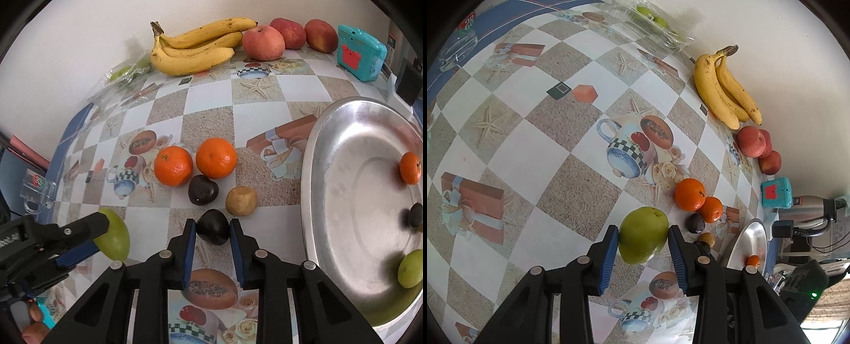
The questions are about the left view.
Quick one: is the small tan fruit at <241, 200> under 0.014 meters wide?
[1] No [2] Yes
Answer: [1] No
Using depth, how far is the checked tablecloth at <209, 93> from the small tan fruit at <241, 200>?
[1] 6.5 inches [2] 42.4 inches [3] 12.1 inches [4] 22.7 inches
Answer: [1] 6.5 inches
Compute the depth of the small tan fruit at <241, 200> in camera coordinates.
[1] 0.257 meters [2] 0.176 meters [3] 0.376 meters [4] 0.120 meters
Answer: [4] 0.120 meters
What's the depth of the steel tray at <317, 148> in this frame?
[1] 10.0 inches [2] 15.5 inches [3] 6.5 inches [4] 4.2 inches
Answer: [4] 4.2 inches
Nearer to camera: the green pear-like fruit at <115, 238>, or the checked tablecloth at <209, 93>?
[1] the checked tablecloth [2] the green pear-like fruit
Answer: [2] the green pear-like fruit
